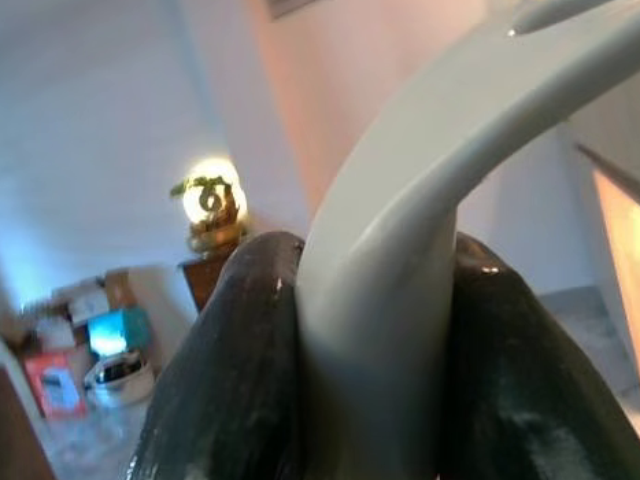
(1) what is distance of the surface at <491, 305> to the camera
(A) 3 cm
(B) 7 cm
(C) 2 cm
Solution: B
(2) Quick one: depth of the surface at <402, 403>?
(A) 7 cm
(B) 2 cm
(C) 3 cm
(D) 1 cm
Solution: A
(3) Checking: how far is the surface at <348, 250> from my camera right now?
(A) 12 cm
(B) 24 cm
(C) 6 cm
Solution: C
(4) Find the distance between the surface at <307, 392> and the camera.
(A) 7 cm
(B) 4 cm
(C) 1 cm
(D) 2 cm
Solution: A
